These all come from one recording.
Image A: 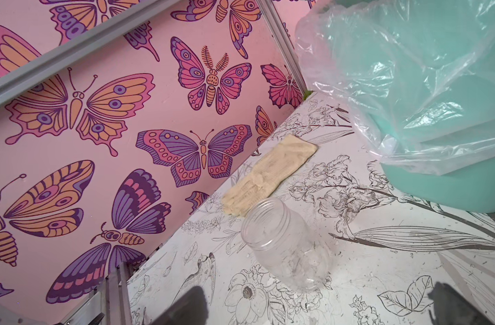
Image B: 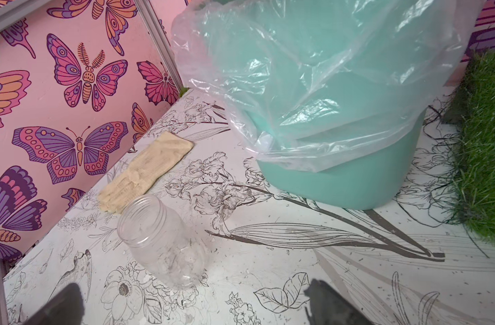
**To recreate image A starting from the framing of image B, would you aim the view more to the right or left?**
left

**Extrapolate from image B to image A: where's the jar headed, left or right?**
right

